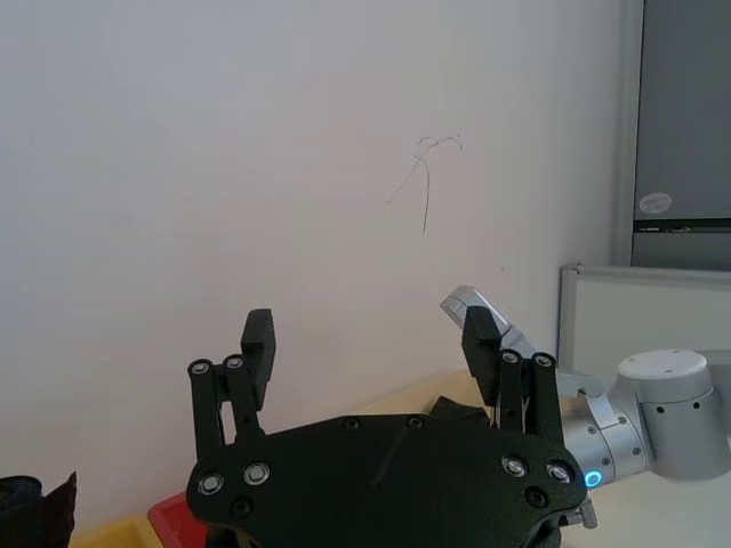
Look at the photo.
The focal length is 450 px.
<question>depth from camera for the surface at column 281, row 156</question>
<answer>I'd say 19.9 inches.</answer>
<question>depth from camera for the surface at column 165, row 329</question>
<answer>I'd say 17.2 inches.</answer>
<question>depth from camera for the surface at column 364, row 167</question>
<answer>I'd say 23.2 inches.</answer>
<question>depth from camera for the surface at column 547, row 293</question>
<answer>I'd say 36.5 inches.</answer>
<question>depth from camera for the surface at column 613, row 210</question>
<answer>I'd say 43.3 inches.</answer>
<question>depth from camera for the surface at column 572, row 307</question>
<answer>I'd say 37.2 inches.</answer>
